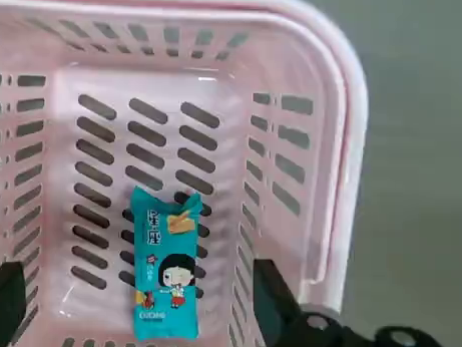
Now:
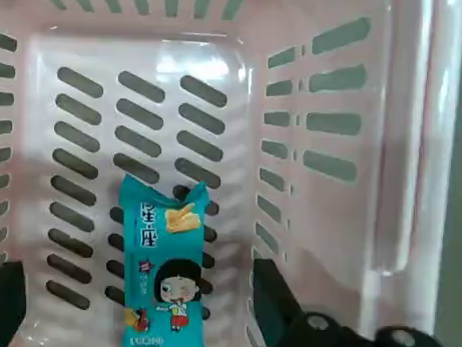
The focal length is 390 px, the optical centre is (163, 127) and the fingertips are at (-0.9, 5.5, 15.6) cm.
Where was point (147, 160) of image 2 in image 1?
[153, 171]
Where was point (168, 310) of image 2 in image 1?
[169, 292]
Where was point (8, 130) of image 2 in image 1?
[40, 150]
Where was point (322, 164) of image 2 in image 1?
[282, 197]
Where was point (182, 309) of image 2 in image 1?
[180, 291]
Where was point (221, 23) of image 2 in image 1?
[215, 62]
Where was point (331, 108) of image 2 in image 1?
[289, 156]
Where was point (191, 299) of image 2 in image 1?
[188, 284]
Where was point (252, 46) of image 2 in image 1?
[240, 81]
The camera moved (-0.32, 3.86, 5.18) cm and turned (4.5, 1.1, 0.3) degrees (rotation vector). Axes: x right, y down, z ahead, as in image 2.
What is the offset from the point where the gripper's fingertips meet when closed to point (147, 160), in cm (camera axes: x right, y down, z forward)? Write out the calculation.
Same point in image 1: (153, 171)
Lens distortion: small
Corrected for the turn = (153, 171) rotated by (-4.5, -1.1, -0.3) degrees = (146, 202)
Disparity in y = 202 − 160 = 42 px
Pixels from centre = 202 − 127 = 75 px
Depth = (focal length × move down − pixels from centre × move ahead) ÷ disparity = (390 × 3.86 − 75 × 5.18) ÷ 42 = (1505.4 − 388.5) ÷ 42 = 1116.9 ÷ 42 = 26.6 cm
Right of the camera = (x − centre x) × depth ÷ focal length = (147 − 163) × 26.6 ÷ 390 = -1.1 cm
Down from the camera = (y − centre y) × depth ÷ focal length = (160 − 127) × 26.6 ÷ 390 = 2.3 cm
Offset = (right, down, depth) − fingertips = (-1.1, 2.3, 26.6) − (-0.9, 5.5, 15.6) = (-0.2, -3.2, 11.0) cm
Between the fingers? no
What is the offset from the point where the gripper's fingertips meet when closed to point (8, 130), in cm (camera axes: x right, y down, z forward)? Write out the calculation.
Same point in image 1: (40, 150)
Lens distortion: small
Corrected for the turn = (40, 150) rotated by (-4.5, -1.1, -0.3) degrees = (31, 182)
Disparity in y = 182 − 130 = 52 px
Pixels from centre = 182 − 127 = 55 px
Depth = (focal length × move down − pixels from centre × move ahead) ÷ disparity = (390 × 3.86 − 55 × 5.18) ÷ 52 = (1505.4 − 284.9) ÷ 52 = 1220.5 ÷ 52 = 23.5 cm
Right of the camera = (x − centre x) × depth ÷ focal length = (8 − 163) × 23.5 ÷ 390 = -9.3 cm
Down from the camera = (y − centre y) × depth ÷ focal length = (130 − 127) × 23.5 ÷ 390 = 0.2 cm
Offset = (right, down, depth) − fingertips = (-9.3, 0.2, 23.5) − (-0.9, 5.5, 15.6) = (-8.4, -5.3, 7.9) cm
Between the fingers? no
